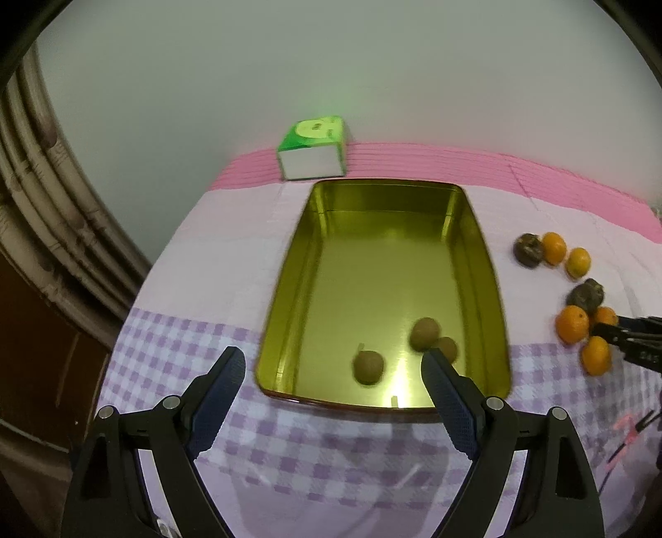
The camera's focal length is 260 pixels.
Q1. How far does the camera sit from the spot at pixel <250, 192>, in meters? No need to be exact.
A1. 0.38

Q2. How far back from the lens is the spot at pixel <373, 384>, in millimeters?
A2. 188

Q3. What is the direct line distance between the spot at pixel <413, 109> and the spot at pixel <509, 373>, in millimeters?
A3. 433

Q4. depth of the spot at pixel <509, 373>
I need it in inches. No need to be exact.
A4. 5

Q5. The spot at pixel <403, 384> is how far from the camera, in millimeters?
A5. 185

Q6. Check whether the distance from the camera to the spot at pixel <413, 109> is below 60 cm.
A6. Yes.

